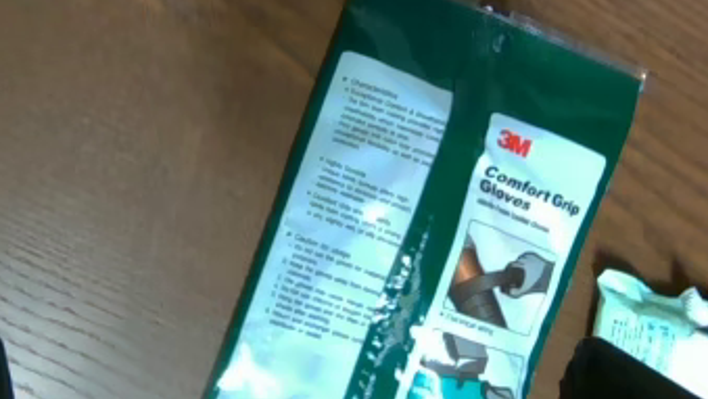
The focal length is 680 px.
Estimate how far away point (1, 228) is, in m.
0.27
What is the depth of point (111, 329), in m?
0.28
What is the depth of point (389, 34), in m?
0.29
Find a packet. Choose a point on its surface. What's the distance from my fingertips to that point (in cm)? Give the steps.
Where the fingertips would meet: at (274, 376), depth ≈ 9.5 cm
Packet: at (422, 285), depth ≈ 28.1 cm
Ahead = object depth - fingertip depth = 28.1 - 9.5 = 18.6 cm
Right of the fingertips ≈ 6.0 cm
Down from the fingertips ≈ 2.8 cm
Total distance = √(ahead² + right² + down²) = √(18.6² + 6.0² + 2.8²) = 19.7 cm
